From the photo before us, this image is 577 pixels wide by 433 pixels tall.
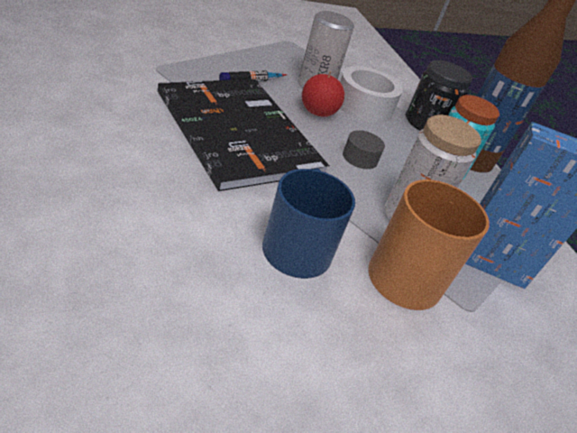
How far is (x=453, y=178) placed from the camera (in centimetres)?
55.1

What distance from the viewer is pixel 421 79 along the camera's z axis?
0.796 meters

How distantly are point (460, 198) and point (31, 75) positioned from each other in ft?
1.971

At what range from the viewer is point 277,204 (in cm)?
48.8

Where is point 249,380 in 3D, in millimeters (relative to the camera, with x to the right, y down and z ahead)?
(-34, 141, 420)

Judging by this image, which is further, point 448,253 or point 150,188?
point 150,188

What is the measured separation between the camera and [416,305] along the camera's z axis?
1.689 ft

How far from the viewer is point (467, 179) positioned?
29.29 inches

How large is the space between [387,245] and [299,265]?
3.66 inches

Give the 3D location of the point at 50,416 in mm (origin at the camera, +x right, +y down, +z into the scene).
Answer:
(-177, 149, 362)

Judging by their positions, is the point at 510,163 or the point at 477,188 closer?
the point at 510,163

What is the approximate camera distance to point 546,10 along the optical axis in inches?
24.92

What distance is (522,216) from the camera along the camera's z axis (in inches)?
20.92

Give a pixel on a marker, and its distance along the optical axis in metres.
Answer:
[251,75], 0.802 metres

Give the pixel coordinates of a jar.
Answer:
[437,92]

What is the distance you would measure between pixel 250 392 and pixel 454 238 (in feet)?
0.751

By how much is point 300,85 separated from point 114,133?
34.3cm

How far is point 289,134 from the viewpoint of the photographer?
695mm

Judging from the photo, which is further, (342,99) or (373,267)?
(342,99)
